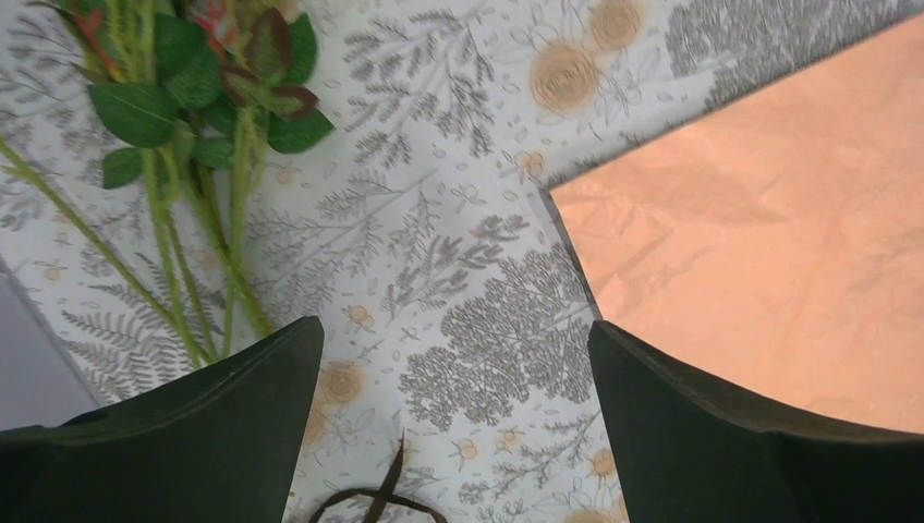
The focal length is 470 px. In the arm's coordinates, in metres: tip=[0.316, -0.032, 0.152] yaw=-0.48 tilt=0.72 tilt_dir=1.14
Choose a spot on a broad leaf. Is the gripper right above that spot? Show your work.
Broad leaf: pixel (136, 108)
Where the gripper would land: (470, 259)
Error right in the image ≈ -0.161 m
Error up in the image ≈ 0.083 m
Image right, in the arm's axes = (cos(yaw), sin(yaw)) = (cos(-0.48), sin(-0.48)) = (0.887, -0.462)
Image up, in the arm's axes = (-sin(yaw), cos(yaw)) = (0.462, 0.887)
Move = error right * image right + error up * image up = -0.161 * (0.887, -0.462) + 0.083 * (0.462, 0.887) = (-0.104, 0.148) m
Target = tip + move = (0.316, -0.032) + (-0.104, 0.148) = (0.212, 0.116) m
Distance to move = sqrt((-0.104)^2 + 0.148^2) = 0.181 m
Lined up (within 0.02 m)? 0.181 >= 0.02, so no
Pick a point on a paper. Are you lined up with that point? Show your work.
Paper: pixel (745, 229)
Where the gripper would land: (470, 259)
Error right in the image ≈ 0.163 m
Error up in the image ≈ 0.022 m
Image right, in the arm's axes = (cos(yaw), sin(yaw)) = (cos(-0.48), sin(-0.48)) = (0.887, -0.462)
Image up, in the arm's axes = (-sin(yaw), cos(yaw)) = (0.462, 0.887)
Move = error right * image right + error up * image up = 0.163 * (0.887, -0.462) + 0.022 * (0.462, 0.887) = (0.155, -0.056) m
Target = tip + move = (0.316, -0.032) + (0.155, -0.056) = (0.471, -0.088) m
Distance to move = sqrt(0.155^2 + (-0.056)^2) = 0.165 m
Lined up (within 0.02 m)? 0.165 >= 0.02, so no
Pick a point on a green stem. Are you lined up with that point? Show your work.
Green stem: pixel (24, 169)
Where the gripper would land: (470, 259)
Error right in the image ≈ -0.275 m
Error up in the image ≈ 0.056 m
Image right, in the arm's axes = (cos(yaw), sin(yaw)) = (cos(-0.48), sin(-0.48)) = (0.887, -0.462)
Image up, in the arm's axes = (-sin(yaw), cos(yaw)) = (0.462, 0.887)
Move = error right * image right + error up * image up = -0.275 * (0.887, -0.462) + 0.056 * (0.462, 0.887) = (-0.218, 0.177) m
Target = tip + move = (0.316, -0.032) + (-0.218, 0.177) = (0.098, 0.145) m
Distance to move = sqrt((-0.218)^2 + 0.177^2) = 0.281 m
Lined up (within 0.02 m)? 0.281 >= 0.02, so no
